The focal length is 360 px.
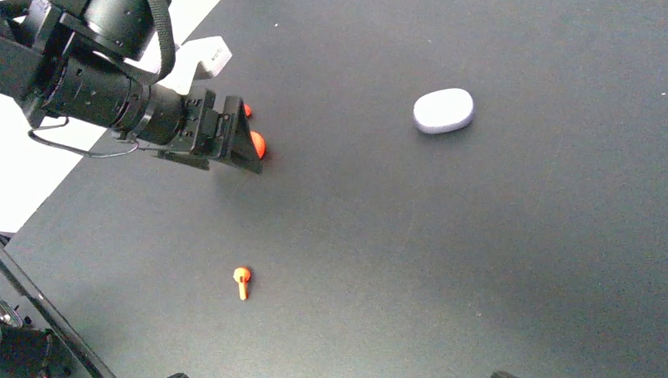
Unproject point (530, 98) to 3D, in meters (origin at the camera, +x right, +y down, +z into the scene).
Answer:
(0.208, -0.096, 0.379)

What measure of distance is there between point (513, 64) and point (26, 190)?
768 mm

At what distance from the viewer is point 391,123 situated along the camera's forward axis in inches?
16.51

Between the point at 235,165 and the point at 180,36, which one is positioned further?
the point at 180,36

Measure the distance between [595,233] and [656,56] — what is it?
208mm

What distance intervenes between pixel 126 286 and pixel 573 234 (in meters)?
0.474

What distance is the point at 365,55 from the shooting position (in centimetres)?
49.1

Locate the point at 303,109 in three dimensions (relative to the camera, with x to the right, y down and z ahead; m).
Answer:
(-0.040, -0.106, 0.478)

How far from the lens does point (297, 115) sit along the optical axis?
476 millimetres

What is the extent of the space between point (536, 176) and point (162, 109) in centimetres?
34.6

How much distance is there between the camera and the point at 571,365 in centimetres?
26.0

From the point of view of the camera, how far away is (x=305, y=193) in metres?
0.409

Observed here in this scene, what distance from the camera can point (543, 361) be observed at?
26.6 centimetres

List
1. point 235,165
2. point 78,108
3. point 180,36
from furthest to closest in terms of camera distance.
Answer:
point 180,36 > point 235,165 > point 78,108

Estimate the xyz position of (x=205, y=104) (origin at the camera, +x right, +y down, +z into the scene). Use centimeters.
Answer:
(-12.0, -7.9, 33.3)

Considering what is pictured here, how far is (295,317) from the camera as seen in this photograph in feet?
1.118

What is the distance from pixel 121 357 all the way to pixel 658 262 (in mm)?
504

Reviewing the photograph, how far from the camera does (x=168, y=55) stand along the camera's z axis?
0.291 metres

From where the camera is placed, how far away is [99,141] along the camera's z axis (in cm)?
60.0

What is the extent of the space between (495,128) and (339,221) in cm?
18.9

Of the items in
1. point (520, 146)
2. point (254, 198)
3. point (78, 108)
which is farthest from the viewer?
point (254, 198)

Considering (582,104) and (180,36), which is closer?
(582,104)

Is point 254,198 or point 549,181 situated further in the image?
point 254,198
